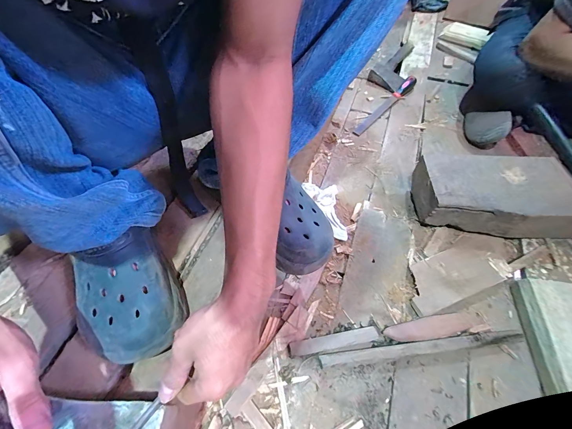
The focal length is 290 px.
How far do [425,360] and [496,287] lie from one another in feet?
0.655

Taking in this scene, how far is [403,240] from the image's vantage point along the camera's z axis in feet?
1.900

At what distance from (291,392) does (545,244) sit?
21.57 inches

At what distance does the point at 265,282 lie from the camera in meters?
0.260

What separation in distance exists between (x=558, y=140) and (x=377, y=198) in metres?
0.385

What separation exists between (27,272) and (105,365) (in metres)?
0.193

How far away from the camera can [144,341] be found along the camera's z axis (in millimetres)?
315

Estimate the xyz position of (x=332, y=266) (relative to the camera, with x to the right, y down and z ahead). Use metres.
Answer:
(0.086, 0.098, 0.551)

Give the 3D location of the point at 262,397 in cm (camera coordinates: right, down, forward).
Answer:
(-3.5, 27.2, 43.7)

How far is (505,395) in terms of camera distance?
1.429 ft

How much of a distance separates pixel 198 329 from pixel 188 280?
0.560 ft

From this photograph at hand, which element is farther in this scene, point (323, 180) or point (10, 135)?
point (323, 180)

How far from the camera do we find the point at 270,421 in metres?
0.419

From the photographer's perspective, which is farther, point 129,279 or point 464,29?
point 464,29

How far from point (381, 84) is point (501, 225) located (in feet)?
1.814

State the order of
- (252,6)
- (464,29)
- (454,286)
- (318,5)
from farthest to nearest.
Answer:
(464,29), (454,286), (318,5), (252,6)

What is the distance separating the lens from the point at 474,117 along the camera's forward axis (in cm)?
75.4

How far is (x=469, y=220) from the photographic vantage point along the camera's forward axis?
54.9 cm

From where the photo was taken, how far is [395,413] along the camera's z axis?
424 millimetres

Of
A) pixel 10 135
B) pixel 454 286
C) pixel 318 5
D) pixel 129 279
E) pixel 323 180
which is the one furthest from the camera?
pixel 323 180

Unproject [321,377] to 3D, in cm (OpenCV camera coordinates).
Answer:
(5.4, 24.9, 45.1)

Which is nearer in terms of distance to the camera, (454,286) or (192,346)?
(192,346)

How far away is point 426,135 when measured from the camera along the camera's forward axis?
0.767m
